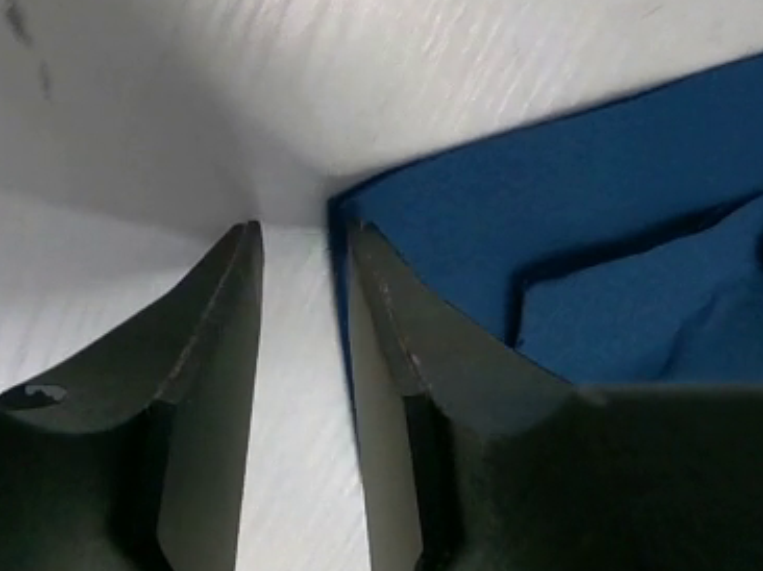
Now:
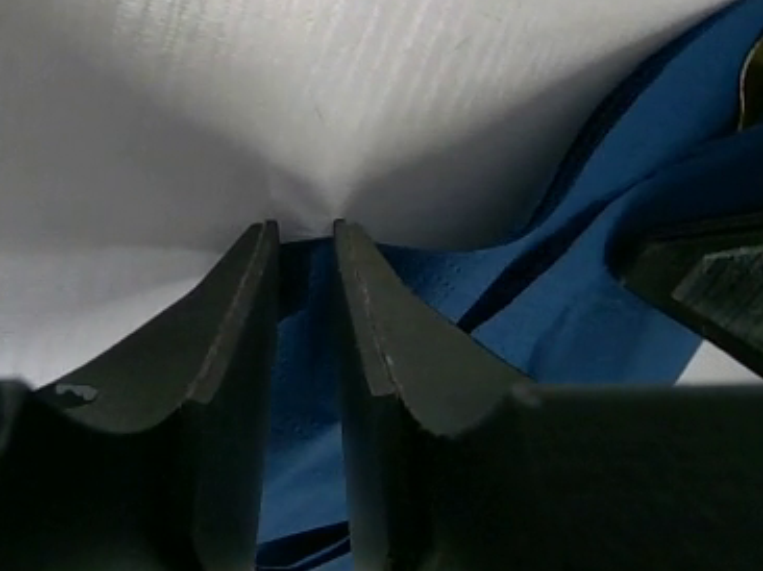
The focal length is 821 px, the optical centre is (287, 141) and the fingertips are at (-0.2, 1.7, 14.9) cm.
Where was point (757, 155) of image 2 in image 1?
out of view
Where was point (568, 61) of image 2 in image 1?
[751, 42]
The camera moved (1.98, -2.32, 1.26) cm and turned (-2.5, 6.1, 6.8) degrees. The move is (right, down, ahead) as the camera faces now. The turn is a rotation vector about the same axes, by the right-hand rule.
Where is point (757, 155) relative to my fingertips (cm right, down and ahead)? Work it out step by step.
Match in image 1: out of view, so can't triangulate
Estimated depth ≈ 19.9 cm
Right of the camera ≈ 11.7 cm
Down from the camera ≈ 0.3 cm
From the fingertips = (right, down, depth) − fingertips = (11.7, 0.3, 19.9) − (-0.2, 1.7, 14.9) = (11.9, -1.4, 5.0) cm
Is that point where the fingertips would close? no
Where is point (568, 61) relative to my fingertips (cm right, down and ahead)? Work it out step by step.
Match in image 1: (751, 42)
Lens distortion: small
Corrected for the turn = (751, 42) rotated by (2.5, -6.1, -6.8) degrees = (629, -35)
Disparity in y = -35 − 61 = -96 px
Pixels from centre = -35 − 141 = -176 px
Depth = (focal length × move down − pixels from centre × move ahead) / disparity = (821 × (-2.32) − (-176) × 1.26) / (-96) = (-1904.72 − (-221.76)) / (-96) = -1682.96 / (-96) = 17.5 cm
Right of the camera = (x − centre x) × depth / focal length = (568 − 287) × 17.5 / 821 = 6.0 cm
Down from the camera = (y − centre y) × depth / focal length = (61 − 141) × 17.5 / 821 = -1.7 cm
From the fingertips = (right, down, depth) − fingertips = (6.0, -1.7, 17.5) − (-0.2, 1.7, 14.9) = (6.2, -3.4, 2.6) cm
Is that point where the fingertips would close? no
